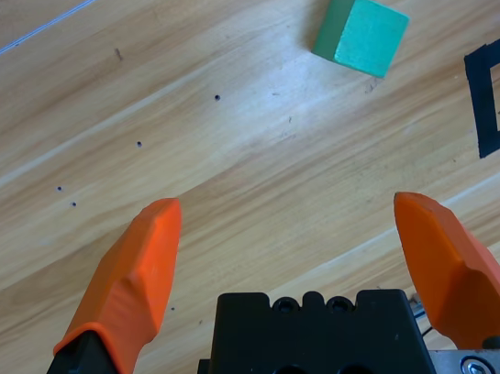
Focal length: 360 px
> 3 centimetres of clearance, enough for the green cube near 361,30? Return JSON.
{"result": false}
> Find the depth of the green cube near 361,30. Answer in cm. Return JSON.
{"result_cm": 22.1}
